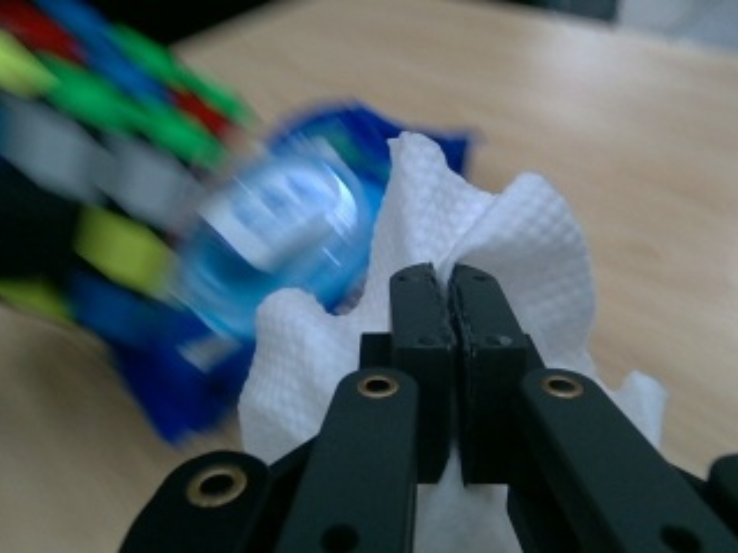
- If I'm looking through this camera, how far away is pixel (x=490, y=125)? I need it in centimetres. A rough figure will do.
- 34 centimetres
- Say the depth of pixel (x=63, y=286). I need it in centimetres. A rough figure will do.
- 12 centimetres
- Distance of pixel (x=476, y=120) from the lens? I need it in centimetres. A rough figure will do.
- 35 centimetres
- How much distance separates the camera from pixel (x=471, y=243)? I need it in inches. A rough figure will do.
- 4 inches
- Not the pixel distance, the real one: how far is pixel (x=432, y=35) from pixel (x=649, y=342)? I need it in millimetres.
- 357 millimetres
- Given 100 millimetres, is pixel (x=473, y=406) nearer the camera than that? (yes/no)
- yes
